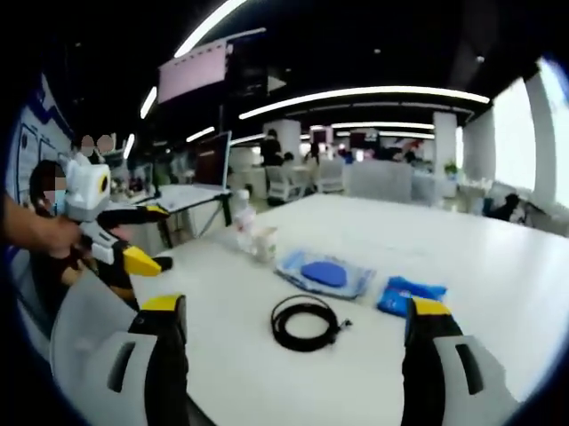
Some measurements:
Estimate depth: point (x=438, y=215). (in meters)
~0.74m

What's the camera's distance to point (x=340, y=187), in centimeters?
~303cm

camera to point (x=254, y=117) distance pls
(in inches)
~202in

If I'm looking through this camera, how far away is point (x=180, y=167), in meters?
~4.27m

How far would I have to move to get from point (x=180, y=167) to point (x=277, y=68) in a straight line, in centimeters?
~350cm

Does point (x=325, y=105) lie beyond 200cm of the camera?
yes

